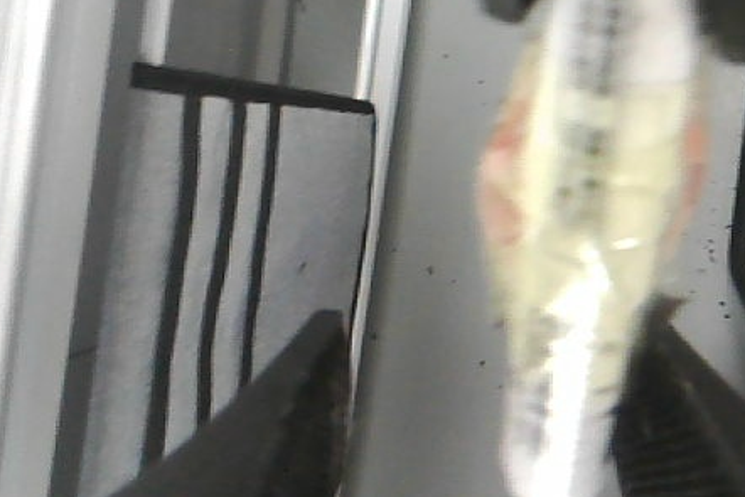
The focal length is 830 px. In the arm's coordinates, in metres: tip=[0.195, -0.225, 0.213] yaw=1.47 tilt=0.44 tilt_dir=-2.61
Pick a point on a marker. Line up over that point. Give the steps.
Marker: pixel (595, 189)
Going straight down, the gripper lands at: (484, 371)
Offset right in the image ≈ 0.018 m
Offset up in the image ≈ 0.028 m
Image right, in the arm's axes = (cos(yaw), sin(yaw)) = (cos(1.47), sin(1.47)) = (0.101, 0.995)
Image up, in the arm's axes = (-sin(yaw), cos(yaw)) = (-0.995, 0.101)
Move = offset right × image right + offset up × image up = 0.018 × (0.101, 0.995) + 0.028 × (-0.995, 0.101) = (-0.026, 0.021) m
Goal = tip + move = (0.195, -0.225) + (-0.026, 0.021) = (0.169, -0.204) m
Distance to move = √((-0.026)² + 0.021²) = 0.033 m
Already lined up (within 0.02 m)? 0.033 ≥ 0.02, so no
